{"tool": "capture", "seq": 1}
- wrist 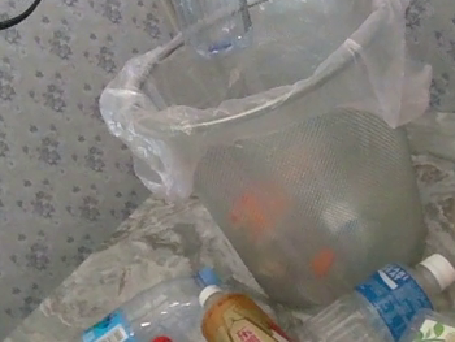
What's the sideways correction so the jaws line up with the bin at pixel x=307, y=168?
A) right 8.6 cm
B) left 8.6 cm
A
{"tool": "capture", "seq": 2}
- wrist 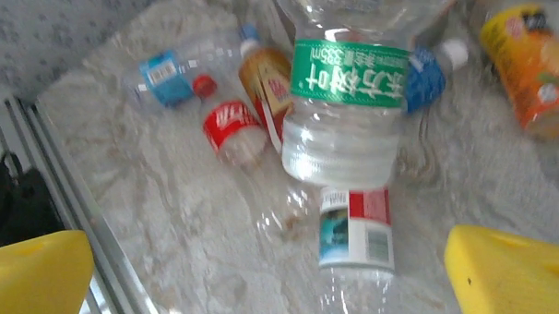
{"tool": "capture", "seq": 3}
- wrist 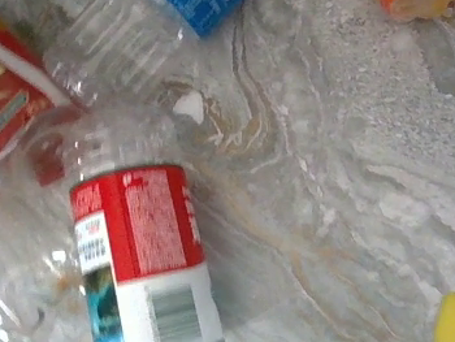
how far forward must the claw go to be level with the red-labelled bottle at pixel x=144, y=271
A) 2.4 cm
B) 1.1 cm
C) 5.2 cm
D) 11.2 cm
D
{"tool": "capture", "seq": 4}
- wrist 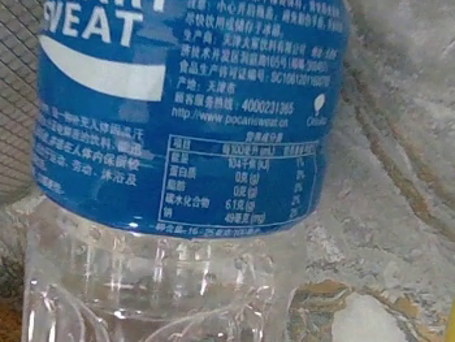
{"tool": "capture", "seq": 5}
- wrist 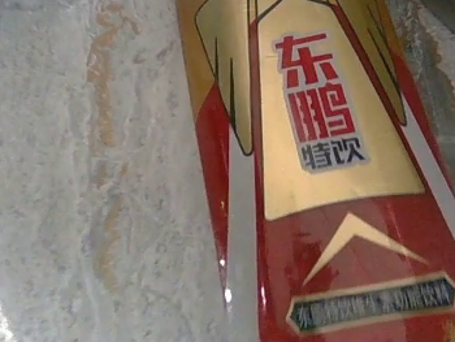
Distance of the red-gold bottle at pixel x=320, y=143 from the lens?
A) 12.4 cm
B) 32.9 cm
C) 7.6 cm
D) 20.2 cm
A
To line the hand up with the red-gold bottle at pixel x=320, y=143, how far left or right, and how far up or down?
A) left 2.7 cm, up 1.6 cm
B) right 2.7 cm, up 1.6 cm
B
